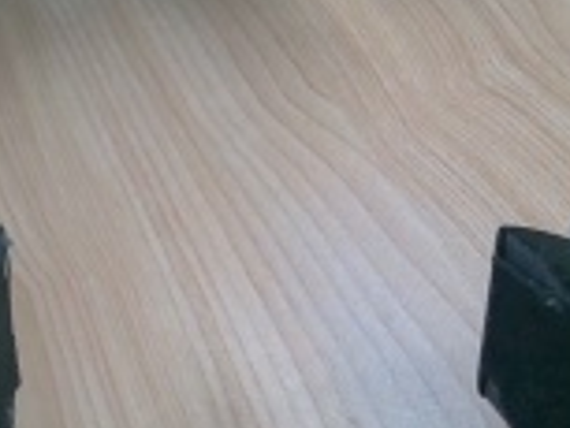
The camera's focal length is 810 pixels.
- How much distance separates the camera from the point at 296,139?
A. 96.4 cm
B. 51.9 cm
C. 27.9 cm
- C
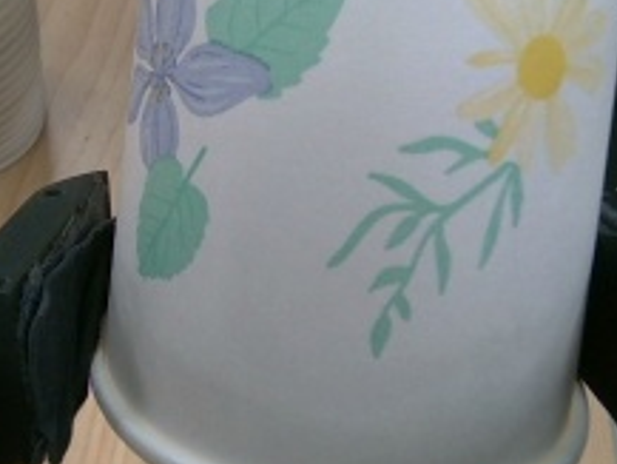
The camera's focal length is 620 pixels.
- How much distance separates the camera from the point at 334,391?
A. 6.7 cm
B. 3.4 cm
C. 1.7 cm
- A
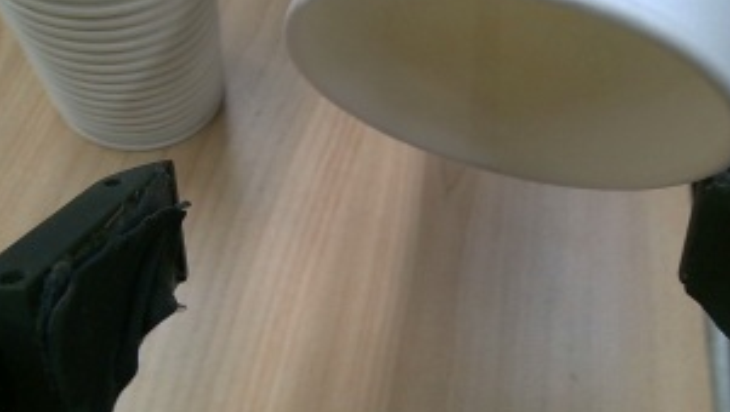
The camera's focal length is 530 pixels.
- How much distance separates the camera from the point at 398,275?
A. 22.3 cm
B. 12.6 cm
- A
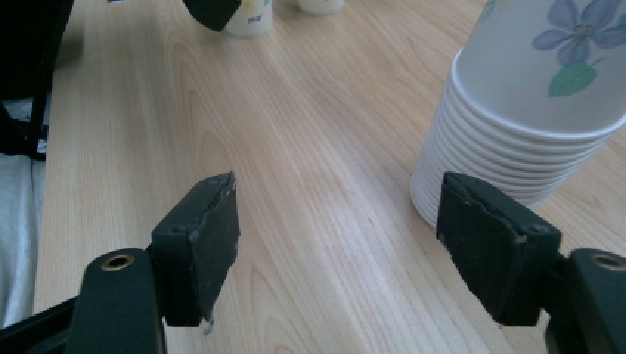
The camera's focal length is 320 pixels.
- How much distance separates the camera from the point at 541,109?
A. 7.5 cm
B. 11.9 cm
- B
